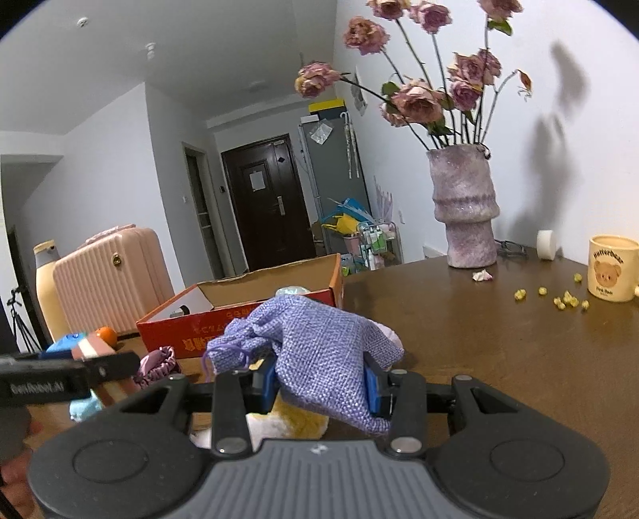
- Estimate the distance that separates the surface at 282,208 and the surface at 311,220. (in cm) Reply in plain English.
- Between the surface at 282,208 and the surface at 311,220, the distance is 49.6 cm.
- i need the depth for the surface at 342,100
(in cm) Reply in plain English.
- The distance from the camera to the surface at 342,100 is 271.6 cm.
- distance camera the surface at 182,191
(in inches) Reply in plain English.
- The depth of the surface at 182,191 is 115.8 in.
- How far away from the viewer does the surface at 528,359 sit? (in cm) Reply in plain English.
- The surface at 528,359 has a depth from the camera of 23.4 cm.
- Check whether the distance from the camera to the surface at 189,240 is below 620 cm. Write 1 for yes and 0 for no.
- 1
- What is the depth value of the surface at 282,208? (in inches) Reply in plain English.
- The depth of the surface at 282,208 is 182.2 in.
